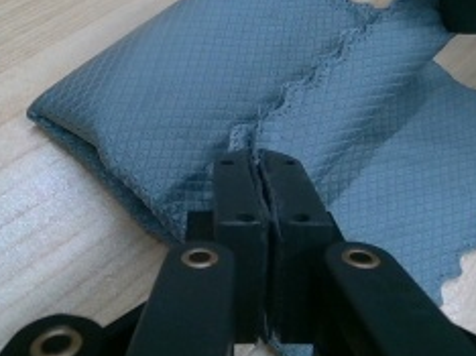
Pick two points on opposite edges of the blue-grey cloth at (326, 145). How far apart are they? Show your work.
Real size ≈ 11.8 cm
Edge pixels: (178, 3), (458, 272)
Size in the image = sqrt((458 - 178)^2 + (272 - 3)^2) = 388 px
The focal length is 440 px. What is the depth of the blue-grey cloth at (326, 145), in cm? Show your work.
Distance = focal length * real size / size in the image = 440 * 11.8 / 388 = 13.4 cm
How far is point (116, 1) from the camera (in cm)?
16.3
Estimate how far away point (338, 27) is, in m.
0.153
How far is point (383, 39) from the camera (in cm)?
12.4
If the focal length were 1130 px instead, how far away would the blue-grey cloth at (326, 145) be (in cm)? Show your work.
Distance = focal length * real size / size in the image = 1130 * 11.8 / 388 = 34.4 cm
